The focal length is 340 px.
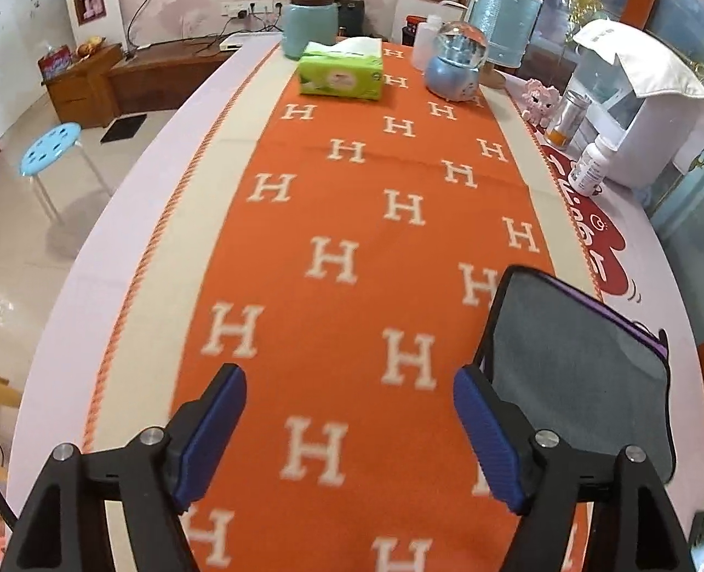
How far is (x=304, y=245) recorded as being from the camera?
326 mm

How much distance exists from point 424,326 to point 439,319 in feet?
0.056

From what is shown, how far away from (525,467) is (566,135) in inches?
25.04

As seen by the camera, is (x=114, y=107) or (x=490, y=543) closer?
(x=490, y=543)

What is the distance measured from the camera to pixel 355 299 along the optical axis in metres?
0.301

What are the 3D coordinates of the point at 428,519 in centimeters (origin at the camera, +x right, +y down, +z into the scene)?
(5.9, 17.8, 20.8)

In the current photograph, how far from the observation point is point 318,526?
19.9cm

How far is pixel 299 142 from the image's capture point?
41.2 centimetres

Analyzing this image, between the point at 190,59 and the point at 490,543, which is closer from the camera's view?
the point at 490,543

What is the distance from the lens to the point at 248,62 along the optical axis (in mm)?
556

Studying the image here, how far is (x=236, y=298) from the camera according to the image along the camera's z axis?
0.948 ft

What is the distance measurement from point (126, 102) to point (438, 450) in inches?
97.40

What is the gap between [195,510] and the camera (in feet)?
0.628

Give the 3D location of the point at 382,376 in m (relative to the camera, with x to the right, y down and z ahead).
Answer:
(0.025, 0.074, 0.267)

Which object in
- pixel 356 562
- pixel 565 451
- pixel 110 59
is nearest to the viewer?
pixel 565 451

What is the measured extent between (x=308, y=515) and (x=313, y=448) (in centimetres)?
5.3

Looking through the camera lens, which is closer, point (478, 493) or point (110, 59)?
point (478, 493)

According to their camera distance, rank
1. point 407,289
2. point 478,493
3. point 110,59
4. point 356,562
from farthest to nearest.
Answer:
point 110,59
point 407,289
point 478,493
point 356,562

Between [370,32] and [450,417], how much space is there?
2.102 metres

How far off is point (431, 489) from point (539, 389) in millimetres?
134

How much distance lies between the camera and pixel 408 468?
0.752ft

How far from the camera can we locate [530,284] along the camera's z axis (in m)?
0.322

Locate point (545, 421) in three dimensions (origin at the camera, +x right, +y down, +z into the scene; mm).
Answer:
(173, 121, 248)
